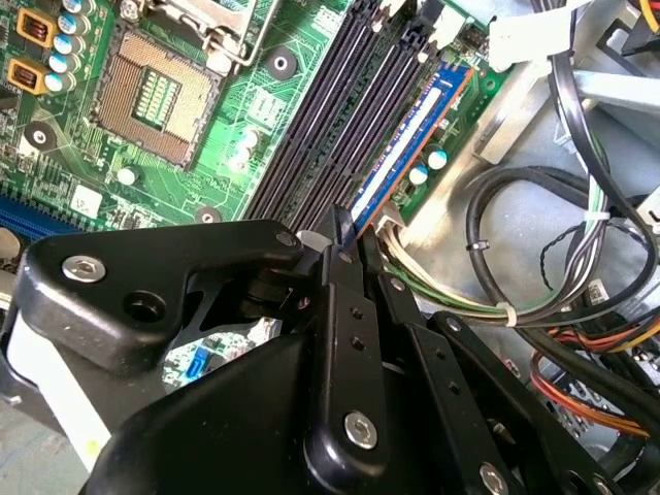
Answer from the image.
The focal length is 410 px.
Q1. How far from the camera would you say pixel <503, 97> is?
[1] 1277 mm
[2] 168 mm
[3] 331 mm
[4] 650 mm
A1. [2]

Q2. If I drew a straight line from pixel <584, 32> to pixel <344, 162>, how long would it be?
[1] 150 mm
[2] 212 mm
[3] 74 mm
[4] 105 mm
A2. [4]

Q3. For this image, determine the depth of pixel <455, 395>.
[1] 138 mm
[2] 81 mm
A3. [2]

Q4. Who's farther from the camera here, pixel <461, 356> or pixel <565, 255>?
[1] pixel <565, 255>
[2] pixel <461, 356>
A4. [1]

